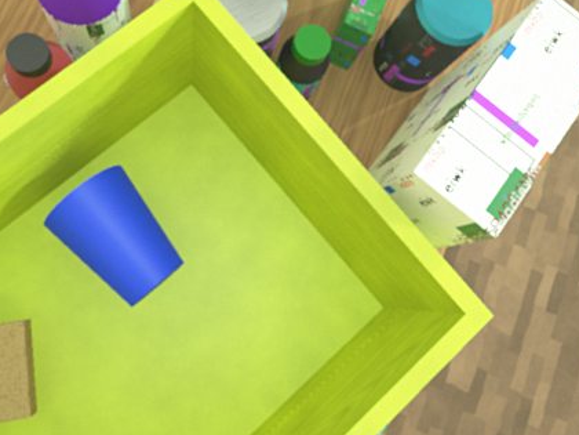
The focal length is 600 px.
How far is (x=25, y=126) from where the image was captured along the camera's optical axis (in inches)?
14.43

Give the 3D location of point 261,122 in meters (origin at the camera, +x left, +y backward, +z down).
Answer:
(0.022, -0.460, -0.074)

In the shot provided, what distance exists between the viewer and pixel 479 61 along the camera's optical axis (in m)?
0.446

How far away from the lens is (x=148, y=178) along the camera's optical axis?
53.6 cm

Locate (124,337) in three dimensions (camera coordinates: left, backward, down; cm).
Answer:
(14.2, -51.6, 10.3)

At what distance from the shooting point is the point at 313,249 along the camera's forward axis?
554mm

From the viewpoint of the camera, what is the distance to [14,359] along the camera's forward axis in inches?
18.82

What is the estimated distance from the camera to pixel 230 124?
1.772ft

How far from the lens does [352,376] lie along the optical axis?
45.7cm

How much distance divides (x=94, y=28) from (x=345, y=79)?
0.247m

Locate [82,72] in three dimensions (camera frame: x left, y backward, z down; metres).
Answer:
(0.133, -0.372, -0.093)

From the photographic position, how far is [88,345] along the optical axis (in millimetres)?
511

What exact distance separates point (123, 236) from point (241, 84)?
147 mm

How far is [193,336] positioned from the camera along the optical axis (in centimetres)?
52.6

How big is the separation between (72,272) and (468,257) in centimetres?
106.6
